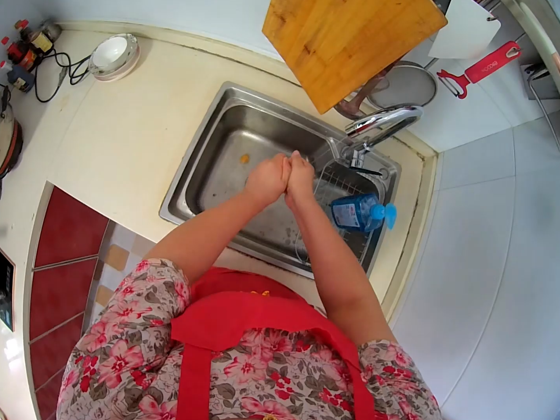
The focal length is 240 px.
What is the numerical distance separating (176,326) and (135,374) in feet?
0.280

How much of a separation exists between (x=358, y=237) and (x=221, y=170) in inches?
19.88

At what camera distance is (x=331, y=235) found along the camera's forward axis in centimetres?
40.2

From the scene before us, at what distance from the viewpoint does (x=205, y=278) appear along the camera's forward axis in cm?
45.4

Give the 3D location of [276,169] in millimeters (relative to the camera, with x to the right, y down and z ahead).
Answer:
(-6, -75, 438)

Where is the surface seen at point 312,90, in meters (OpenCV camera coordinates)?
(0.064, -0.224, 0.412)

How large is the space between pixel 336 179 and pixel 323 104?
0.375 m

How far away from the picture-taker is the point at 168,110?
1.902ft

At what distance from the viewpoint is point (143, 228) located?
0.559 m

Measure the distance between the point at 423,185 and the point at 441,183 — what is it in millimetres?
72

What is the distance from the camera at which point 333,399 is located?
17.5 cm

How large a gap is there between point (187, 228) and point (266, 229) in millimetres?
491

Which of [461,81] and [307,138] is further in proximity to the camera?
[307,138]

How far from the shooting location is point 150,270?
0.854ft

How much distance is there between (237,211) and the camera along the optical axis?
396 mm

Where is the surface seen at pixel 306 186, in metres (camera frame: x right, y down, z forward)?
(0.048, -0.042, 0.438)

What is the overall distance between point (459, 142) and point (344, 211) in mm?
468

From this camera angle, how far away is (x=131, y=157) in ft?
1.835

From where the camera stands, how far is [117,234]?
114.7 cm
